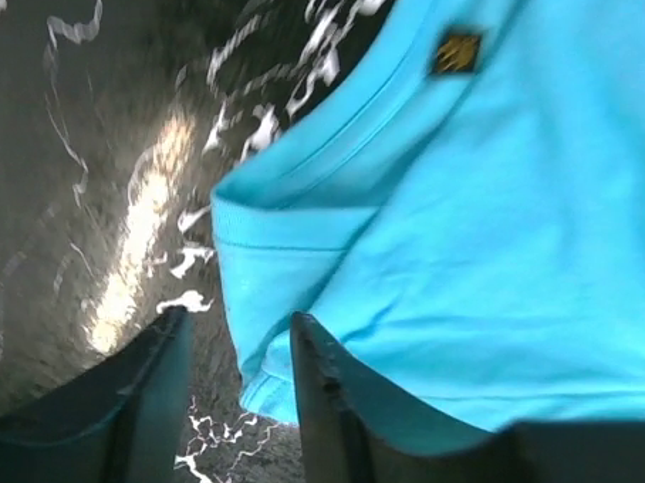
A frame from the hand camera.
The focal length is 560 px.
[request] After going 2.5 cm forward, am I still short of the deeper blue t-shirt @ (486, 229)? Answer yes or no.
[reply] Yes
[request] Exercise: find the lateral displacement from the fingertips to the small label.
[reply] Right 7.7 cm
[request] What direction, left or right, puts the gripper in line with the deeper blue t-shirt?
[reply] Right
